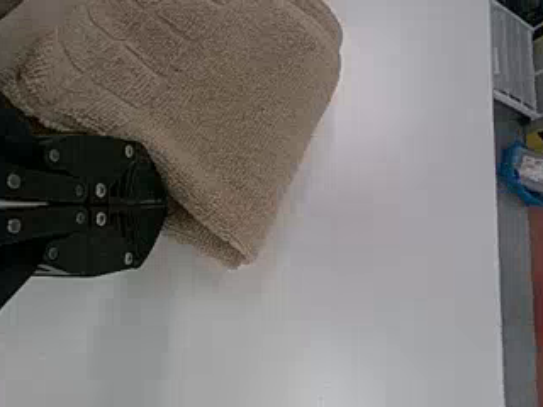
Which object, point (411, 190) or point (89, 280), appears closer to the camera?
point (89, 280)

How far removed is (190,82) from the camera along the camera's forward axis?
0.212 m

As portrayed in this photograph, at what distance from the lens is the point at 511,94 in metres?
1.745

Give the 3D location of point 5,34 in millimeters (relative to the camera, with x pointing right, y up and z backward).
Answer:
(-131, 83, -186)

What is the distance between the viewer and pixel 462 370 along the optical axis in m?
0.316

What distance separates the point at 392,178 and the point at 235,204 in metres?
0.166

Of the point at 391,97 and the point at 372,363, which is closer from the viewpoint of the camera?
the point at 372,363

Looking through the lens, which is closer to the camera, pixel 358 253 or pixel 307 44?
pixel 307 44

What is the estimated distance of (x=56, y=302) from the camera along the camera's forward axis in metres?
0.196

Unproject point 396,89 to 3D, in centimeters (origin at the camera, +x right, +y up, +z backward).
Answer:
(11.7, 10.7, -33.7)

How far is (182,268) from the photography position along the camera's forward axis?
225 mm

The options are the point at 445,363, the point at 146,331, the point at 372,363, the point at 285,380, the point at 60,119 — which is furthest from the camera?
the point at 445,363

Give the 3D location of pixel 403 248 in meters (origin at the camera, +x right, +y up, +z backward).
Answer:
(0.112, -0.038, -0.309)

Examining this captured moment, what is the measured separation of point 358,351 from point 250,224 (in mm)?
139

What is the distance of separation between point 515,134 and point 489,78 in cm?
175.4

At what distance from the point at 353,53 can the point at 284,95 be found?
123 millimetres

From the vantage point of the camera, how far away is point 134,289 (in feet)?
0.696

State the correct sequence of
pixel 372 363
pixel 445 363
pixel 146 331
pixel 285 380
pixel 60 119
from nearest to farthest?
pixel 60 119
pixel 146 331
pixel 285 380
pixel 372 363
pixel 445 363

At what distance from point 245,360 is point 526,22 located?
2.597m

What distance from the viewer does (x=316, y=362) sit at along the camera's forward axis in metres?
0.256

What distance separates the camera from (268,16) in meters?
0.237

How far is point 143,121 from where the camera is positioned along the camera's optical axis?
0.196 metres

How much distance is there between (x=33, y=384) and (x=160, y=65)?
176 millimetres
